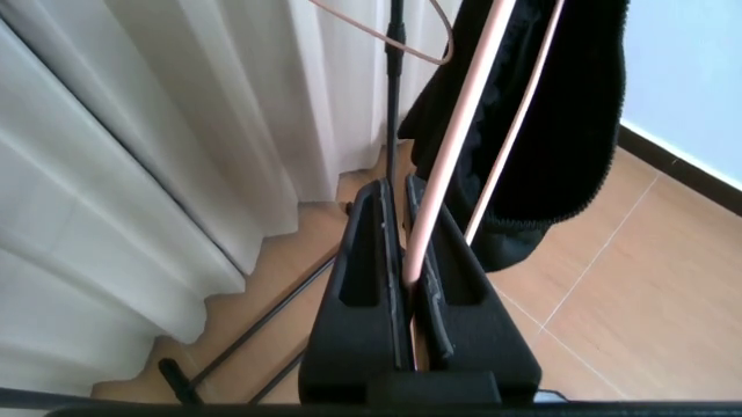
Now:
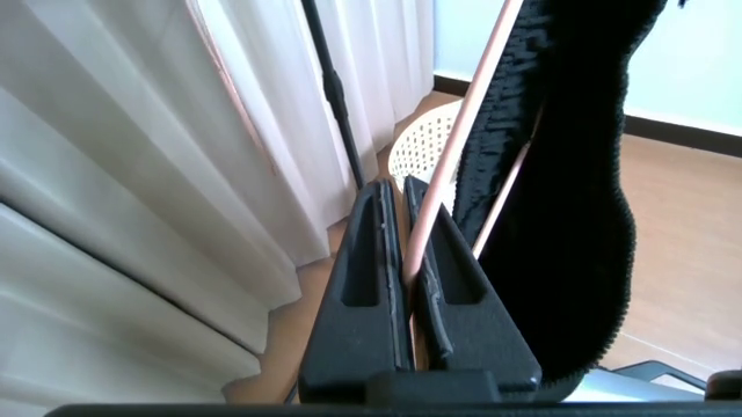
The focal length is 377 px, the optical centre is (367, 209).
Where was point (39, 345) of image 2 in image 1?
[46, 210]
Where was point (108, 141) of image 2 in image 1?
[150, 28]
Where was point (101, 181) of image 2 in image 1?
[135, 67]
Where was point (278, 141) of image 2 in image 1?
[319, 76]
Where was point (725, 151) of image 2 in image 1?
out of view
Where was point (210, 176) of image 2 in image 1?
[242, 92]
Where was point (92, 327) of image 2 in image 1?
[97, 206]
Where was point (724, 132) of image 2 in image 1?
out of view
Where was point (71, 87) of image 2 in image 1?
out of view
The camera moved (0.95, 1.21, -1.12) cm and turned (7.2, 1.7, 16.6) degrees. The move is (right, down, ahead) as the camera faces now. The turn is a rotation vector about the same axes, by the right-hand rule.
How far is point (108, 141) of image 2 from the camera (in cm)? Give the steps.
In image 1: (150, 28)
Lens distortion: small
Corrected for the turn = (150, 28) rotated by (-7.2, -1.7, -16.6) degrees = (109, 148)
Parallax in y = 148 - 141 = 7 px, too small to triangulate
Estimated depth ≈ 61.6 cm
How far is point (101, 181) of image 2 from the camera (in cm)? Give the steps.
In image 1: (135, 67)
Lens distortion: small
Corrected for the turn = (135, 67) rotated by (-7.2, -1.7, -16.6) degrees = (102, 188)
Parallax in y = 188 - 181 = 7 px, too small to triangulate
Estimated depth ≈ 62.4 cm
